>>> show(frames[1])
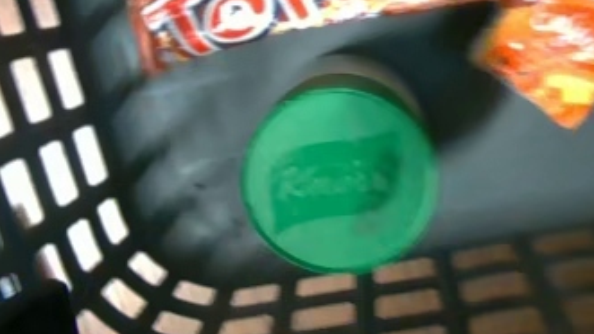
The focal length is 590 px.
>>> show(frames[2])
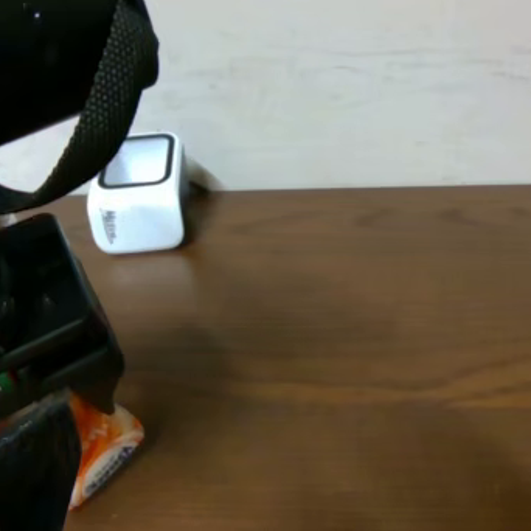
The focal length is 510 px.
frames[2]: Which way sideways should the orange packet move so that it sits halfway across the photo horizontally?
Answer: right
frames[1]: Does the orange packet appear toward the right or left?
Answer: right
